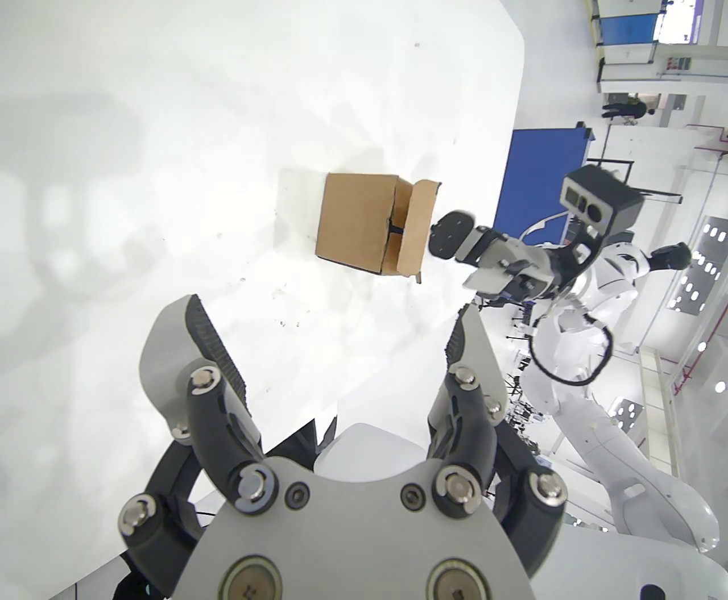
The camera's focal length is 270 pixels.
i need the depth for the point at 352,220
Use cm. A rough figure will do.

I'd say 25 cm.

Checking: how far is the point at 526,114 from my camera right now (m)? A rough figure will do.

2.58 m or so.

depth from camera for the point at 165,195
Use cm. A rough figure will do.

17 cm or so.

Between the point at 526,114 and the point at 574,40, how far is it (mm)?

Estimated: 1867 mm.

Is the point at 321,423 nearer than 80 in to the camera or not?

yes

